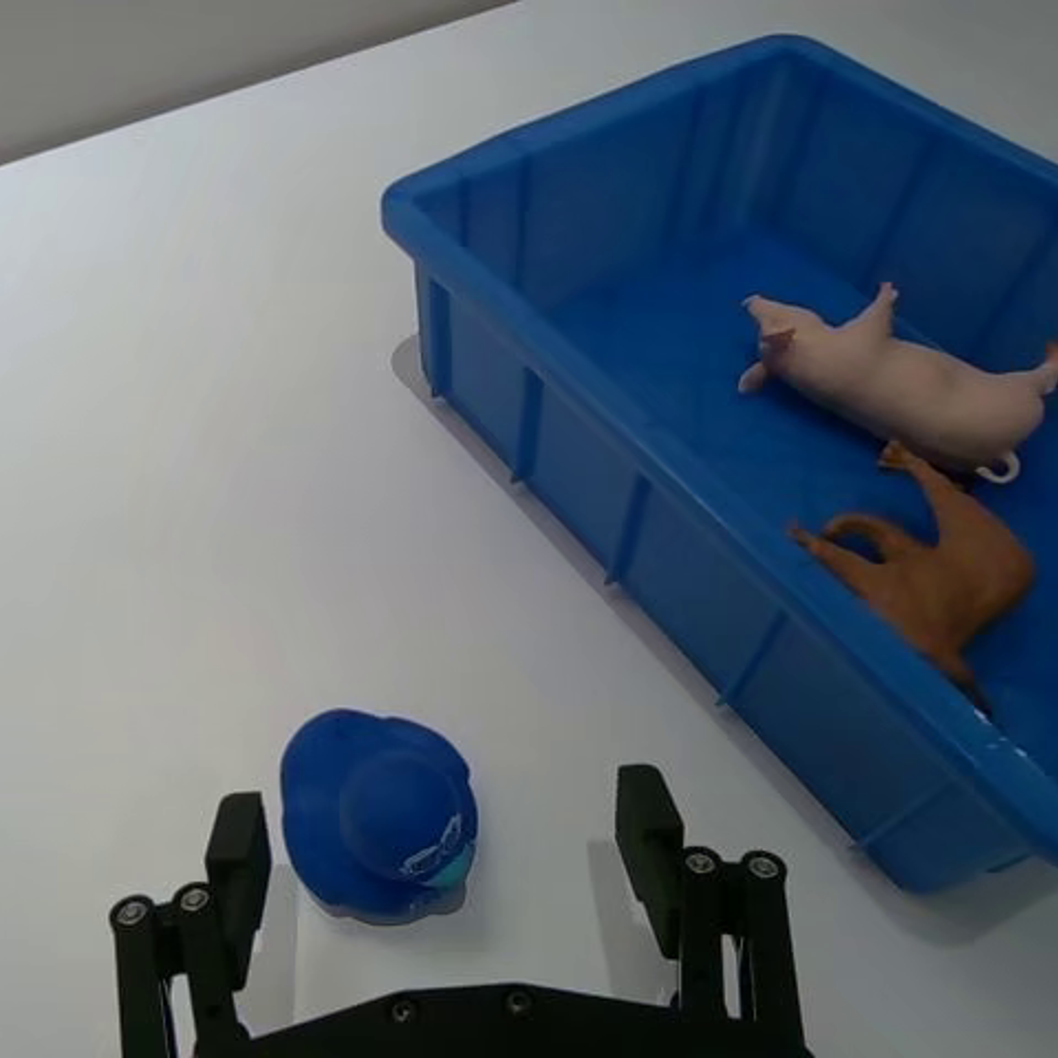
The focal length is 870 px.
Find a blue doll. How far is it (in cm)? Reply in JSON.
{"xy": [378, 812], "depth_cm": 18.1}
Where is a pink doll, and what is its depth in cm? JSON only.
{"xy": [893, 380], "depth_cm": 26.4}
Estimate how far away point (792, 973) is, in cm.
14.1
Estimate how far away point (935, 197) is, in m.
0.283
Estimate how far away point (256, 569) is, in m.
0.267
